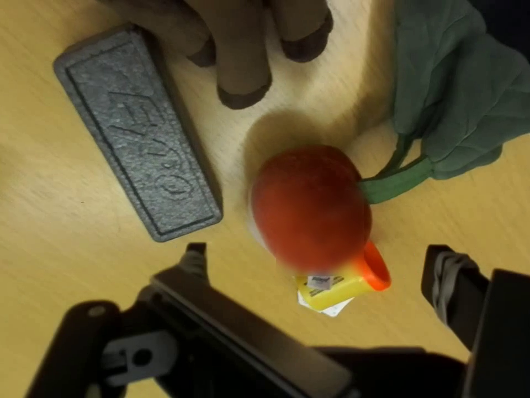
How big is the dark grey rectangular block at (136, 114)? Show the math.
Physical size ≈ 12.6 cm
Endpoints: (92, 37), (202, 227)
Apparent size = sqrt((202 - 92)^2 + (227 - 37)^2) = 220 px
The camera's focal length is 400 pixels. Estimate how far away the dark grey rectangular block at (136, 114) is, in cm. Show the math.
Depth = focal length * physical size / apparent size = 400 * 12.6 / 220 = 22.9 cm
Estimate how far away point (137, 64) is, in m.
0.210
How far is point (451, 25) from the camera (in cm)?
21.1
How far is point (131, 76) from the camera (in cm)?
21.3
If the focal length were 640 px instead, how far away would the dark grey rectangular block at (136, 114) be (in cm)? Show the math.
Depth = focal length * physical size / apparent size = 640 * 12.6 / 220 = 36.7 cm
